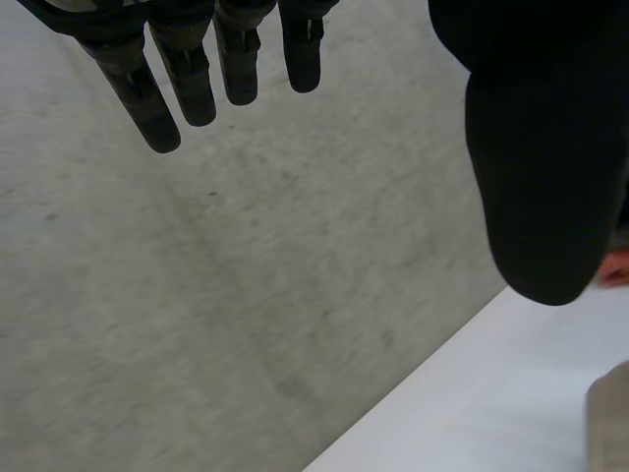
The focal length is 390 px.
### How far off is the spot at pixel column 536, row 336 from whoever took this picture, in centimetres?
I'd estimate 53.6 cm.

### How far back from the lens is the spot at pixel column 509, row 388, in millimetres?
The depth is 460 mm.

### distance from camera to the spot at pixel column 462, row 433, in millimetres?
432 mm, roughly.

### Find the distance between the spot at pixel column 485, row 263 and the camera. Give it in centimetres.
Maybe 78.3 cm.

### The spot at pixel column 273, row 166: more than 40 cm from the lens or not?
Yes

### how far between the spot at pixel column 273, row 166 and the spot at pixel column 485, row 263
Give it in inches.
About 18.4 in.

